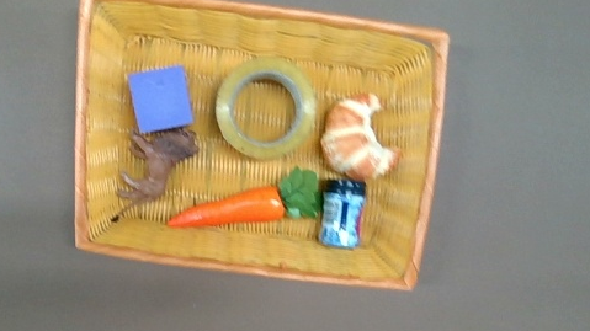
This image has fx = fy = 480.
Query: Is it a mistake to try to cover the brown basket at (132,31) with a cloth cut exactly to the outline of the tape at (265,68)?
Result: Yes
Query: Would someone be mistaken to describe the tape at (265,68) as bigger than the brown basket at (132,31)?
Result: Yes
